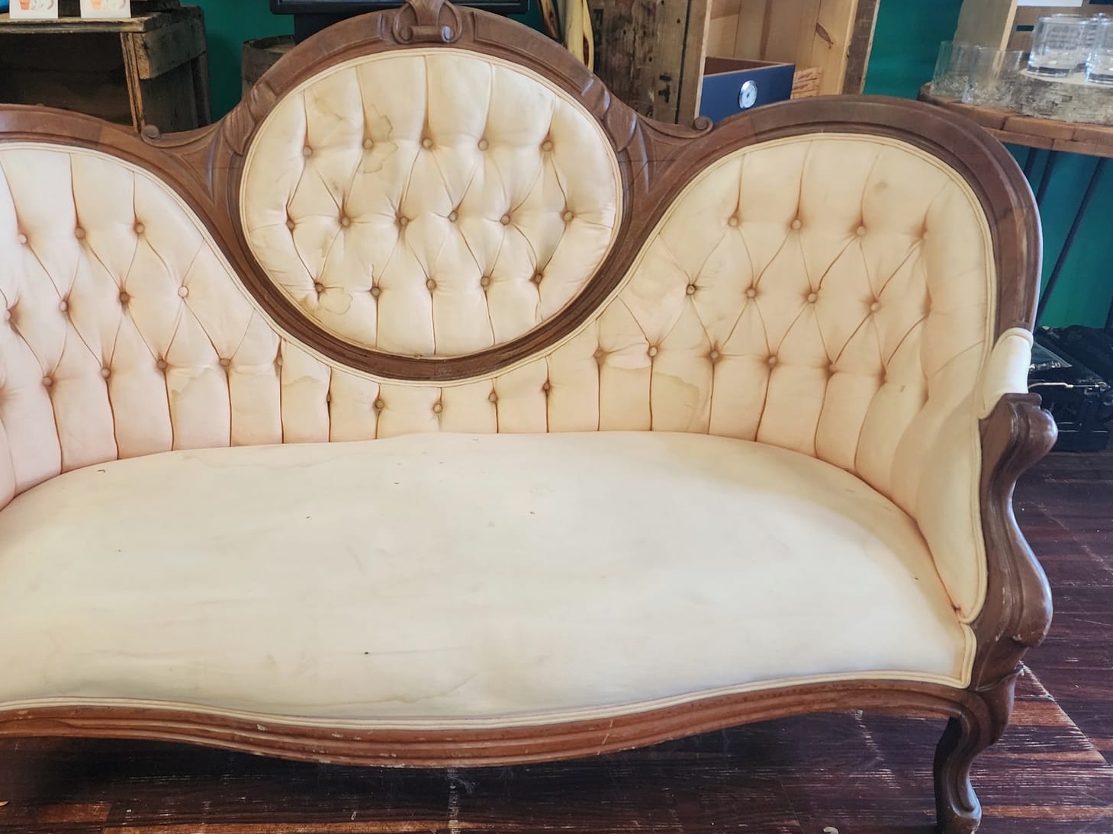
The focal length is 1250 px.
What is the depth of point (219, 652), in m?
1.455
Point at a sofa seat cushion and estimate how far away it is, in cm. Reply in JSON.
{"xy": [442, 584], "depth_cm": 150.1}
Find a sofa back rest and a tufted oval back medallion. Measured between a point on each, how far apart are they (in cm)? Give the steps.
Sofa back rest: at (588, 190), depth ≈ 178.7 cm
Tufted oval back medallion: at (429, 201), depth ≈ 178.2 cm
Offset across the image ≈ 22.8 cm
Depth offset = 178.7 - 178.2 = 0.5 cm
Total distance = √(offset across the image² + depth offset²) = √(22.8² + 0.5²) = 22.8 cm
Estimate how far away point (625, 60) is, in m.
2.010
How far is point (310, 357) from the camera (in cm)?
182.2
